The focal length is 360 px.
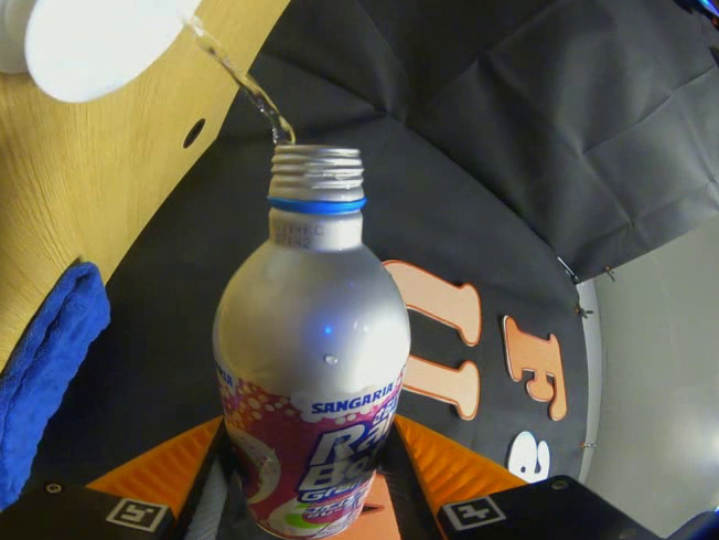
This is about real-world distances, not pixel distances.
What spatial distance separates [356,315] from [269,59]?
0.767m

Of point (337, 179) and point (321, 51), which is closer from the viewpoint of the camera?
point (337, 179)

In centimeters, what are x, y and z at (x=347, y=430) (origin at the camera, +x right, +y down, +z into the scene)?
(-0.2, 4.8, 8.6)

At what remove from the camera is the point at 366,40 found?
0.641 meters

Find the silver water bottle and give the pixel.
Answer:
(311, 342)

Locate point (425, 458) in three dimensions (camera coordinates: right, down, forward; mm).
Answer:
(23, 67, 97)

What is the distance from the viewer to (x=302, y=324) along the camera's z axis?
7.7 centimetres

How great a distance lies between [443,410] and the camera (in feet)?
2.074

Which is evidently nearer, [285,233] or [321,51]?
[285,233]

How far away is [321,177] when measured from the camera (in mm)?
84

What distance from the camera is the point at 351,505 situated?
11.3cm

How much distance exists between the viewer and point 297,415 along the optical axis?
0.261 feet

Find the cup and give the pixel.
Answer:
(113, 6)

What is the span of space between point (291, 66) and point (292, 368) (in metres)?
0.770

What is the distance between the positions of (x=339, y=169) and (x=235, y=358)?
5.8 centimetres

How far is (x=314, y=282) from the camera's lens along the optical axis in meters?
0.081

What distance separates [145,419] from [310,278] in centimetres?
49.6

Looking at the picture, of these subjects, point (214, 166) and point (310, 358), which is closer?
point (310, 358)

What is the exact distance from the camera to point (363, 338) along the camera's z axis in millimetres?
80
